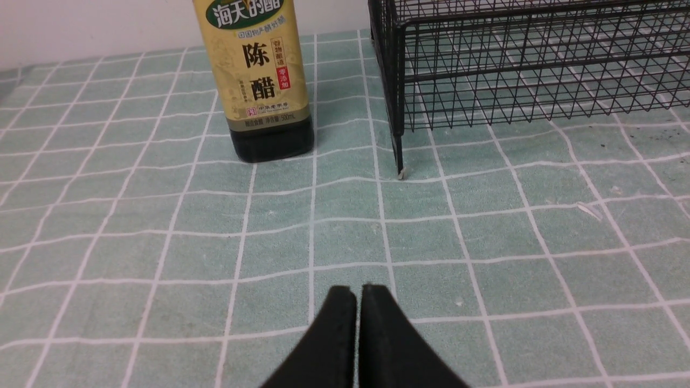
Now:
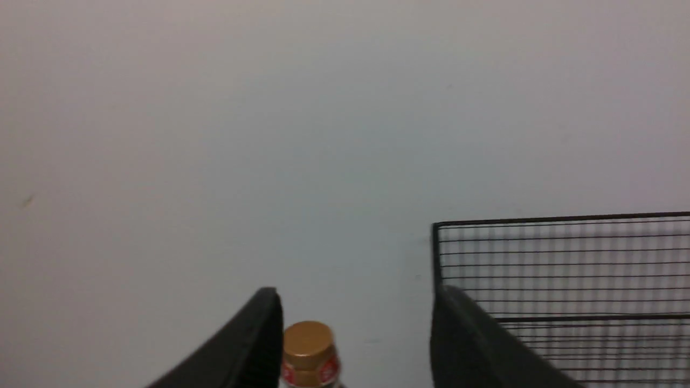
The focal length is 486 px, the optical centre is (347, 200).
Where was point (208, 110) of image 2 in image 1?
out of view
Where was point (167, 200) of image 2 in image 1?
out of view
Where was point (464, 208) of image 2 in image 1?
out of view
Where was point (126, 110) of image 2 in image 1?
out of view
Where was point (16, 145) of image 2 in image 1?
out of view
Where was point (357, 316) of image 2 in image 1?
out of view
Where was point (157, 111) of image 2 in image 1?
out of view
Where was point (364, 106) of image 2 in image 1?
out of view
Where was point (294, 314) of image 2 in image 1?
out of view
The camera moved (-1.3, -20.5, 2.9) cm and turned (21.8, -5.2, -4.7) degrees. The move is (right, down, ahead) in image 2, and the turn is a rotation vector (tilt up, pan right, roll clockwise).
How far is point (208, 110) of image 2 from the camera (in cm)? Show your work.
In image 1: out of view, so can't triangulate
Depth by eye ≈ 43.8 cm
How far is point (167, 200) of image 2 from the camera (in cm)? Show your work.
In image 1: out of view, so can't triangulate
Depth by eye ≈ 47.2 cm
